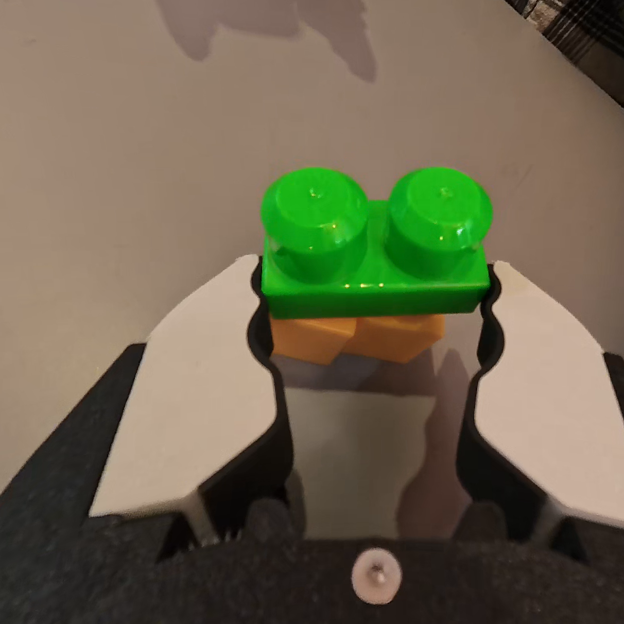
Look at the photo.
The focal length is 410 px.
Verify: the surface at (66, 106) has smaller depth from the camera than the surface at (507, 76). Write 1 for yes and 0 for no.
1
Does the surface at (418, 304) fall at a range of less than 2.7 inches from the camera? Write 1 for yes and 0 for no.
0
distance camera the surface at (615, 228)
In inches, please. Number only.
9.3
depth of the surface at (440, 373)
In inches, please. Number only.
7.0
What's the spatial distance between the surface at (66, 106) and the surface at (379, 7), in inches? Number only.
8.2
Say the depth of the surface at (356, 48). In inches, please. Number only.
9.9
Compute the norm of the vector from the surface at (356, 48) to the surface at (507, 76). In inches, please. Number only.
4.6
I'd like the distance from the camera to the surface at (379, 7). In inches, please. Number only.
10.7
